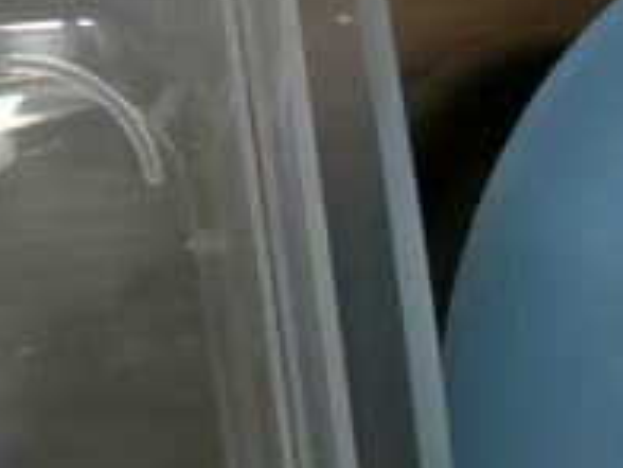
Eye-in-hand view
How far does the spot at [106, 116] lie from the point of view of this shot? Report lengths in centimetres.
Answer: 19.9
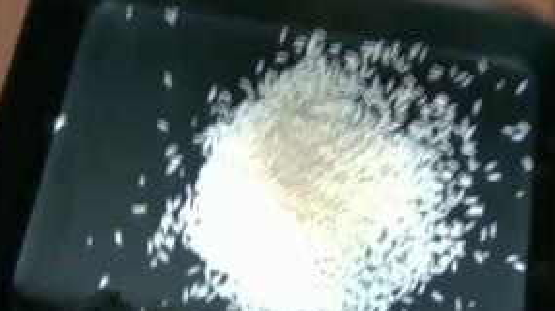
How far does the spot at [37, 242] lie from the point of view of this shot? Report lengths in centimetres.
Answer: 33.3
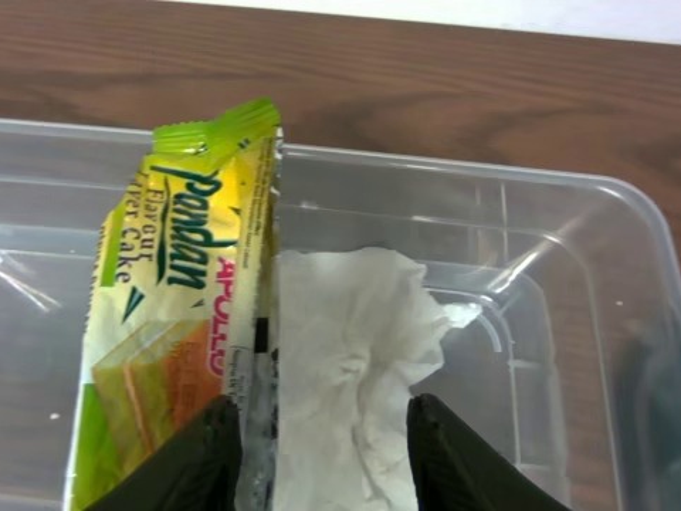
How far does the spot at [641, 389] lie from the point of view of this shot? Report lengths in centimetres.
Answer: 22.9
